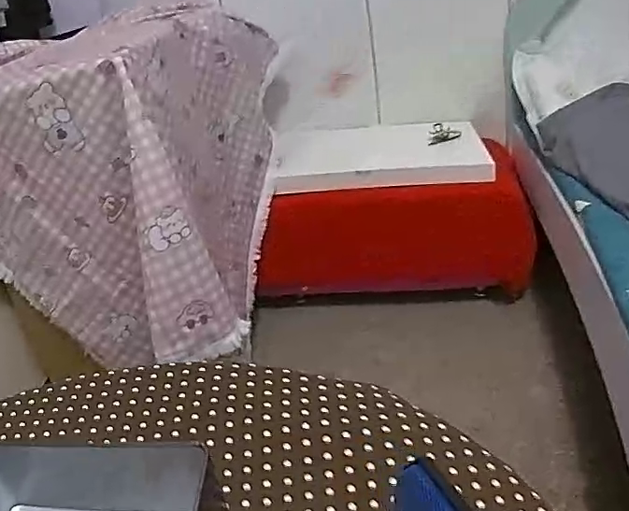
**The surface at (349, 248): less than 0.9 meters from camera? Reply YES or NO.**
NO

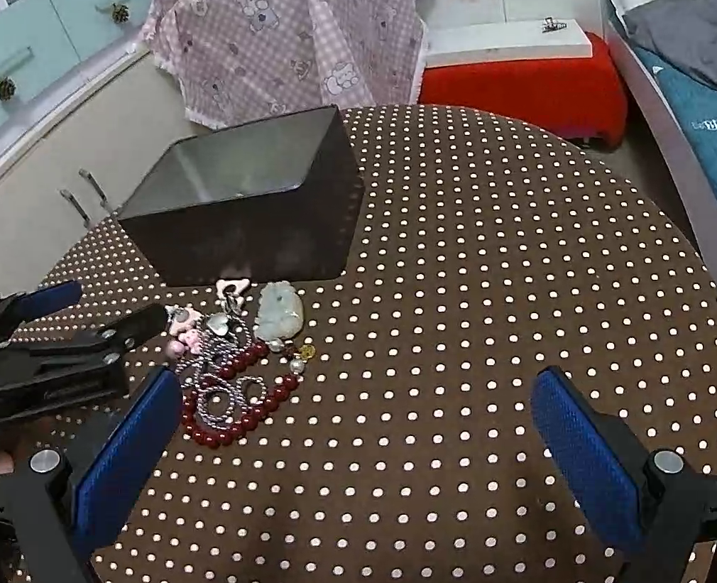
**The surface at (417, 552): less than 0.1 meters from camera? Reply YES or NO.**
NO

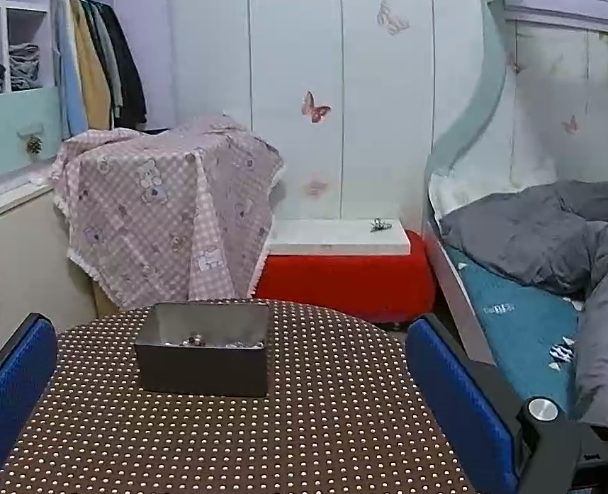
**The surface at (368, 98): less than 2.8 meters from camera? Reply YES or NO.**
YES

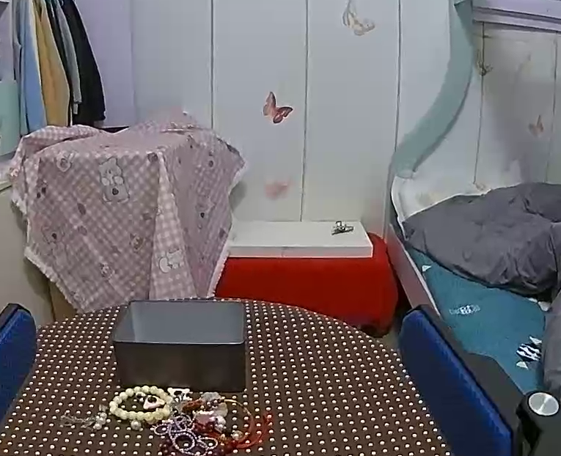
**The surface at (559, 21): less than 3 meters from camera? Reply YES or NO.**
YES

